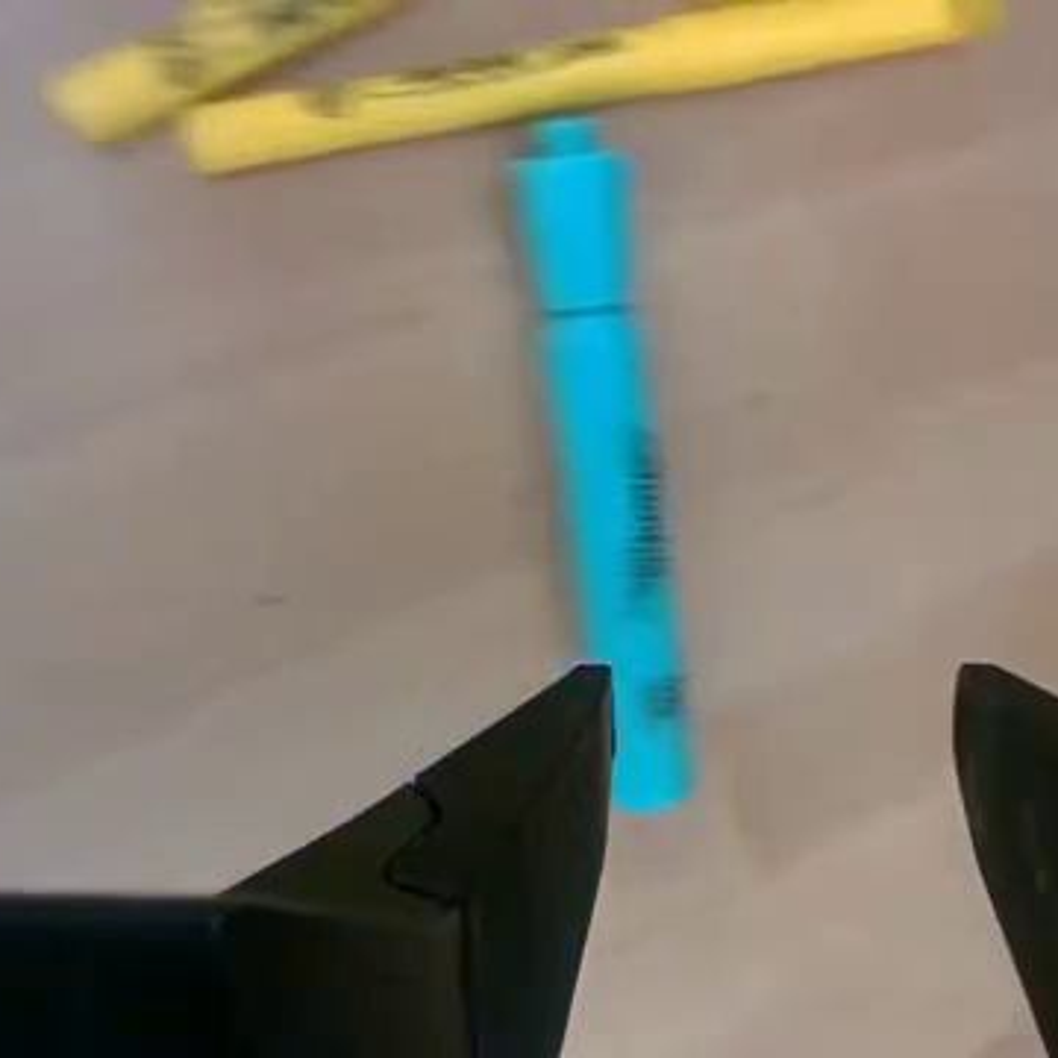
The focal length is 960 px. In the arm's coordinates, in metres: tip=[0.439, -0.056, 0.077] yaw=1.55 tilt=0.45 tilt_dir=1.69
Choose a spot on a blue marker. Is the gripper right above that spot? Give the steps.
Blue marker: at (609, 456)
Where the gripper would land: (543, 536)
Gap right in the image: about 0.008 m
Gap up in the image: about 0.016 m
Image right, in the arm's axes = (cos(yaw), sin(yaw)) = (cos(1.55), sin(1.55)) = (0.021, 1.000)
Image up, in the arm's axes = (-sin(yaw), cos(yaw)) = (-1.000, 0.021)
Move = gap right * image right + gap up * image up = 0.008 * (0.021, 1.000) + 0.016 * (-1.000, 0.021) = (-0.016, 0.008) m
Target = tip + move = (0.439, -0.056) + (-0.016, 0.008) = (0.423, -0.048) m
Length of the move = sqrt((-0.016)^2 + 0.008^2) = 0.018 m
Lined up (within 0.02 m)? 0.018 < 0.02, so yes
